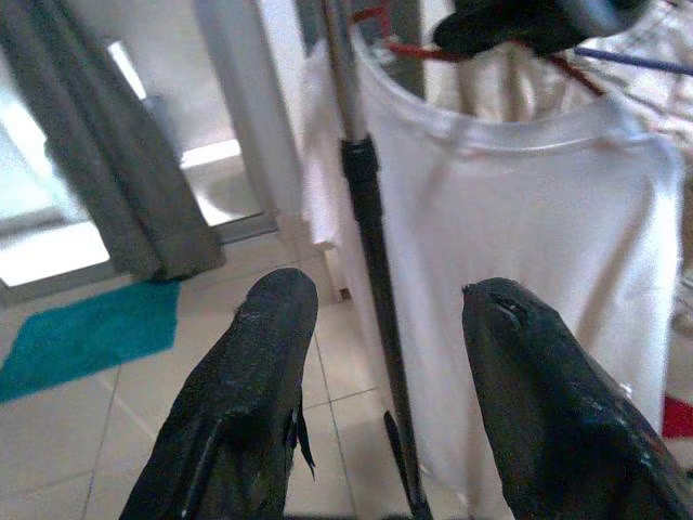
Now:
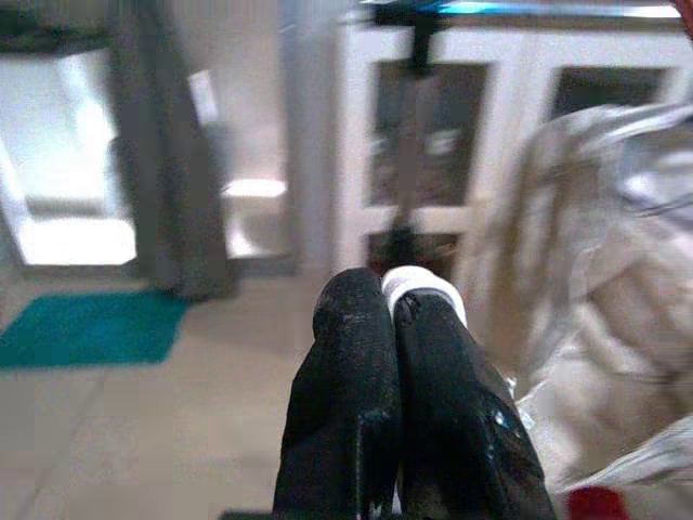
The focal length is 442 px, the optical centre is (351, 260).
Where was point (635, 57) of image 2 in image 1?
out of view
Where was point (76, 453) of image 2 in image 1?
[115, 450]
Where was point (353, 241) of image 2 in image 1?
[320, 179]
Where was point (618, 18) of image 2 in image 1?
out of view
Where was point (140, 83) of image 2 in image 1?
[50, 71]
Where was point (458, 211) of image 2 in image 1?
hidden
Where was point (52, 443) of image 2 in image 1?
[89, 448]
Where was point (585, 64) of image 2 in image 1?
out of view
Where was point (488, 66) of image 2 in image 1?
out of view
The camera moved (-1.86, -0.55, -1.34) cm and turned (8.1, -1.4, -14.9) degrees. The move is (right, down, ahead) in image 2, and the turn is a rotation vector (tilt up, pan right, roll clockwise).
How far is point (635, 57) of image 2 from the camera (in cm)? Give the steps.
Match in image 1: out of view, so can't triangulate
Estimated depth ≈ 86.6 cm
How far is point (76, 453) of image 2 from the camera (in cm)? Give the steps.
Match in image 1: (115, 450)
Lens distortion: small
Without the rotation = (115, 450) rotated by (-8.1, 1.4, 14.9) degrees = (63, 454)
Disparity in x = 63 − 76 = -13 px
Pixels from centre = 63 − 351 = -288 px
Depth = (focal length × move right − pixels from centre × move ahead) ÷ disparity = (442 × (-1.86) − (-288) × (-1.34)) ÷ (-13) = (-822.12 − 385.92) ÷ (-13) = -1208.04 ÷ (-13) = 92.9 cm
